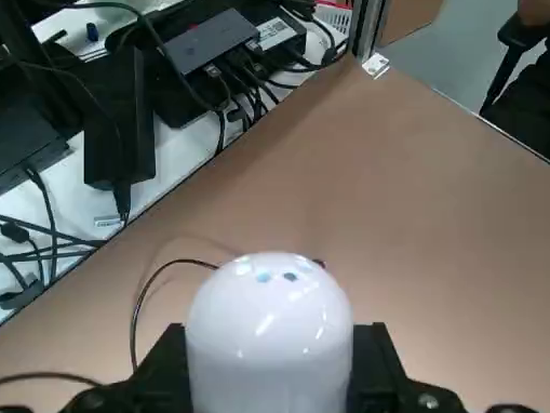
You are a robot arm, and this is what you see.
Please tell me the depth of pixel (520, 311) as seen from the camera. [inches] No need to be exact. 19 inches.
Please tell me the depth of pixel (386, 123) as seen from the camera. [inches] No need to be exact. 25 inches.
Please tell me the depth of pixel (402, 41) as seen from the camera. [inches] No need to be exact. 70 inches.
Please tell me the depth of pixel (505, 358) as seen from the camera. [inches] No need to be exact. 18 inches.
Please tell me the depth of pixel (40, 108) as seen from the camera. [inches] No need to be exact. 24 inches.
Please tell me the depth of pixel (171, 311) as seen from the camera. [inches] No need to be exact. 19 inches.
